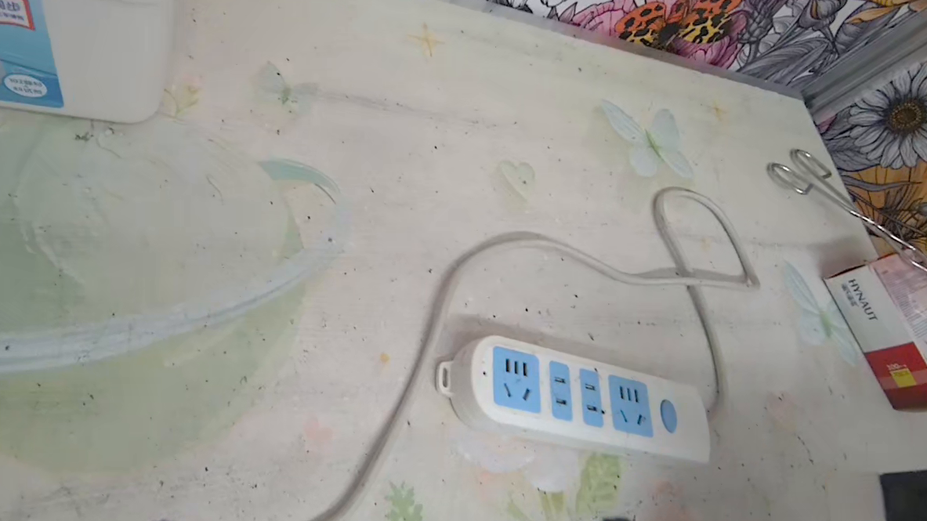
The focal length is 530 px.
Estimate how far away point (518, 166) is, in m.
0.439
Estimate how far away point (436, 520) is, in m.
0.298
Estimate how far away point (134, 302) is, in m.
0.279
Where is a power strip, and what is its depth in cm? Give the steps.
Position in the image: (523, 390)
Edge pixels: (566, 444), (583, 358)
Span in pixels = sqrt((583 - 566)^2 + (444 - 358)^2) = 88 px
Actual span ≈ 5.4 cm
Depth = focal length * actual span / span in pixels = 530 * 5.4 / 88 = 32.5 cm
